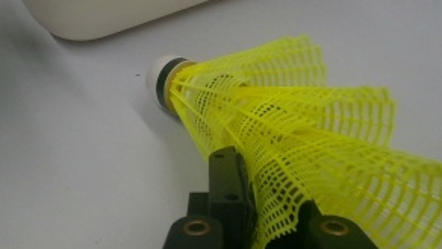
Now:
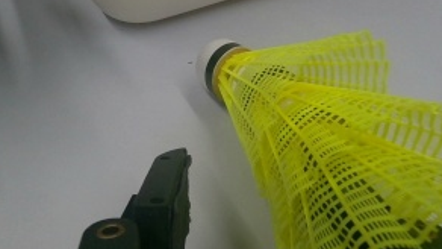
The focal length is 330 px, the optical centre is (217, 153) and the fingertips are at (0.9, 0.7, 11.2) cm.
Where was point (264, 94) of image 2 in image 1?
[219, 97]
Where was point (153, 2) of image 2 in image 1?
[98, 19]
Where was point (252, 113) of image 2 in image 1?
[209, 114]
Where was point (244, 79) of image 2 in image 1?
[198, 86]
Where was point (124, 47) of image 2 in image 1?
[73, 65]
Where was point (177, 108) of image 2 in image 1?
[130, 122]
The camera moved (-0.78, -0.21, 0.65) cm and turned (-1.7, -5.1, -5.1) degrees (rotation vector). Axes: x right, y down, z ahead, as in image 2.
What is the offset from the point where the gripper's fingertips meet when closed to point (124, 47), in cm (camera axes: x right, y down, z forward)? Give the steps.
Match in image 1: (73, 65)
Lens distortion: small
Without the rotation = (73, 65) rotated by (1.7, 5.1, 5.1) degrees = (114, 47)
Shift in x = 114 - 124 = -10 px
Pixels from centre = 114 - 217 = -103 px
Depth = (focal length * move right - pixels from centre * move ahead) / shift = (330 * (-0.78) - (-103) * 0.65) / (-10) = (-257.4 - (-66.95)) / (-10) = -190.45 / (-10) = 19.0 cm
Right of the camera = (x - centre x) * depth / focal length = (124 - 217) * 19.0 / 330 = -5.4 cm
Down from the camera = (y - centre y) * depth / focal length = (47 - 153) * 19.0 / 330 = -6.1 cm
Offset = (right, down, depth) - fingertips = (-5.4, -6.1, 19.0) - (0.9, 0.7, 11.2) = (-6.3, -6.8, 7.8) cm
Between the fingers? no
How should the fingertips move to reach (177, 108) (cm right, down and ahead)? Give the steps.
Match in image 1: (130, 122)
Lens distortion: small
Without the rotation = (130, 122) rotated by (1.7, 5.1, 5.1) degrees = (164, 107)
Shift in x = 164 - 177 = -13 px
Pixels from centre = 164 - 217 = -53 px
Depth = (focal length * move right - pixels from centre * move ahead) / shift = (330 * (-0.78) - (-53) * 0.65) / (-13) = (-257.4 - (-34.45)) / (-13) = -222.95 / (-13) = 17.1 cm
Right of the camera = (x - centre x) * depth / focal length = (177 - 217) * 17.1 / 330 = -2.1 cm
Down from the camera = (y - centre y) * depth / focal length = (108 - 153) * 17.1 / 330 = -2.3 cm
Offset = (right, down, depth) - fingertips = (-2.1, -2.3, 17.1) - (0.9, 0.7, 11.2) = (-3.0, -3.0, 5.9) cm
Between the fingers? no
